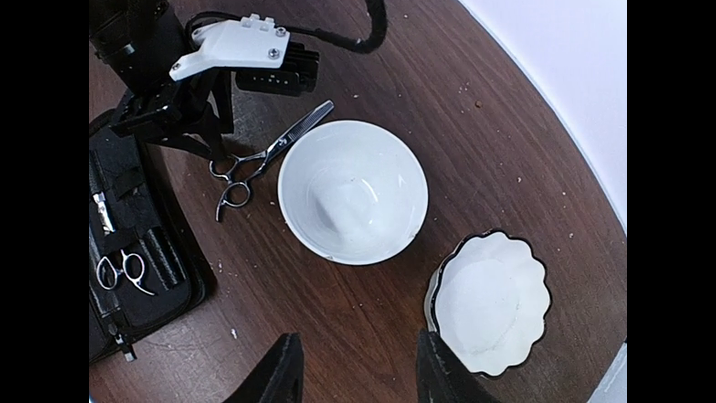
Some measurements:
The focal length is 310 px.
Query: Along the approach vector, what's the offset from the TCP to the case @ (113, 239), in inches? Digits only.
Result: 4.6
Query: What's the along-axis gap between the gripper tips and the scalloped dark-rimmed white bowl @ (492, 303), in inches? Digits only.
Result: 5.7
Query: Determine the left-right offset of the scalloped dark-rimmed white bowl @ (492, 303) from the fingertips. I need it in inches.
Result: right by 5.5
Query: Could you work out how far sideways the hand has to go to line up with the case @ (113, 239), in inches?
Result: left by 8.8
